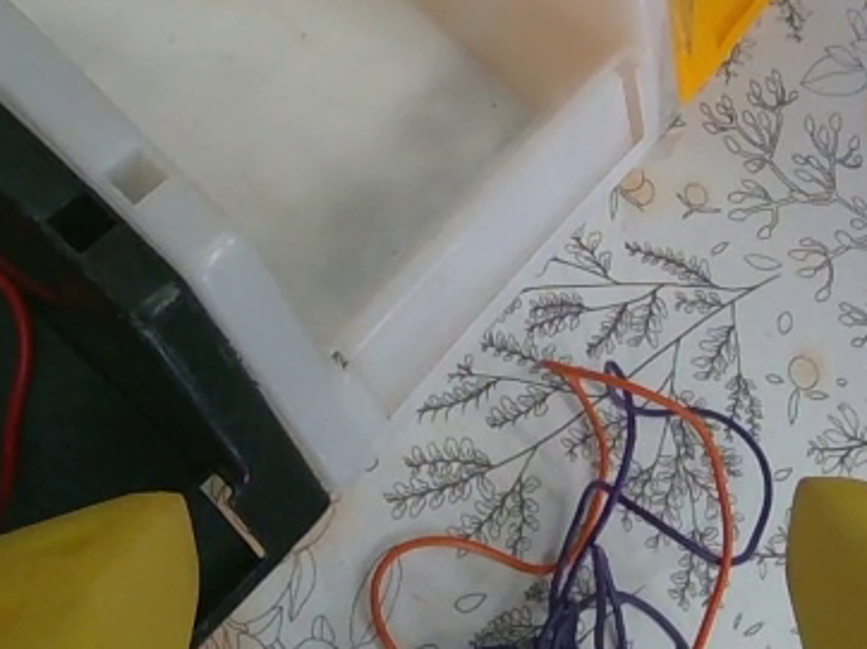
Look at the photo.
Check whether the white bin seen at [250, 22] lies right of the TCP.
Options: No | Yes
No
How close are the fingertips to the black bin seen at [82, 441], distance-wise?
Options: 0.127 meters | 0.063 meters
0.127 meters
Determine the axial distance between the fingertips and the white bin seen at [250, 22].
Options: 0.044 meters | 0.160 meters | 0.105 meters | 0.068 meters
0.160 meters
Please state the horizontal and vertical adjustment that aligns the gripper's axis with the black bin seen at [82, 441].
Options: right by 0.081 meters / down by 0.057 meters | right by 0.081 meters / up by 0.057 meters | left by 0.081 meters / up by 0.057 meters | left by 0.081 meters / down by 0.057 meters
left by 0.081 meters / down by 0.057 meters
